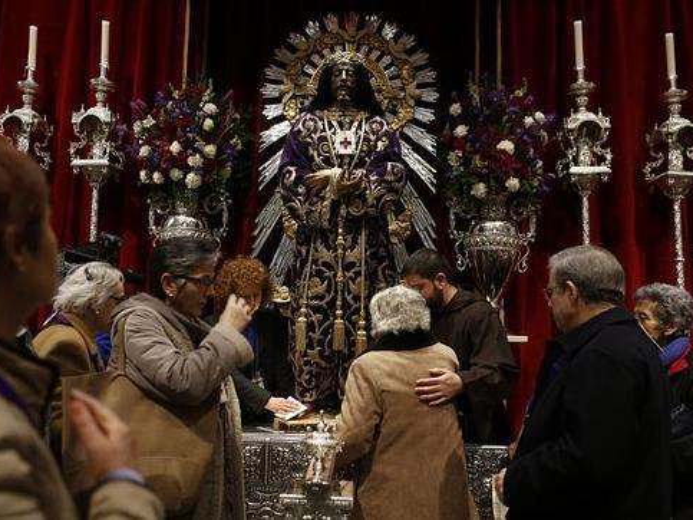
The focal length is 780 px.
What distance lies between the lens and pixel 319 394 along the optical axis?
4.60 m

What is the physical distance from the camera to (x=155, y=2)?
18.7 feet

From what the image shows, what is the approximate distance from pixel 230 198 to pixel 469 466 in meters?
2.67

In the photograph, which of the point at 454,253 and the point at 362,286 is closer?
the point at 362,286

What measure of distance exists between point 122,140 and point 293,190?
1.41 meters

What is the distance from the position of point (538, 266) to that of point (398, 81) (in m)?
1.59

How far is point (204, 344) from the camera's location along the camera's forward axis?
2.25m

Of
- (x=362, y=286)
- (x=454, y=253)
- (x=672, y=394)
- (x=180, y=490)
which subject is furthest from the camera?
(x=454, y=253)

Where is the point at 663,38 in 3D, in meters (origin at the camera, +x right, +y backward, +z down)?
(2.14, -5.37, -1.49)

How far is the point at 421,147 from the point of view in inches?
218

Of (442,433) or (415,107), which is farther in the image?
(415,107)

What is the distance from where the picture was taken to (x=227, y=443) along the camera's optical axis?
2441 mm

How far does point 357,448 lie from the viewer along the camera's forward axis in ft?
9.94

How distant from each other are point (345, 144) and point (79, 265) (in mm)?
2083

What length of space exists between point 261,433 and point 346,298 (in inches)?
41.5

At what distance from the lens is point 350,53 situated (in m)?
5.09

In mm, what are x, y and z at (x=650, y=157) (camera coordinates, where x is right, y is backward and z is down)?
(2011, -5263, -679)

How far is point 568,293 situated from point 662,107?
3356 millimetres

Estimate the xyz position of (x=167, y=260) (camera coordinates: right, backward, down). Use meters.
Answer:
(-0.57, -2.47, 0.00)

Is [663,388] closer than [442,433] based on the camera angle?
Yes

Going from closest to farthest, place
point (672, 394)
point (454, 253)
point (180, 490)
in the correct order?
1. point (180, 490)
2. point (672, 394)
3. point (454, 253)

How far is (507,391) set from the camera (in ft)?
12.2

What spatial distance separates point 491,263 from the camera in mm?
4696
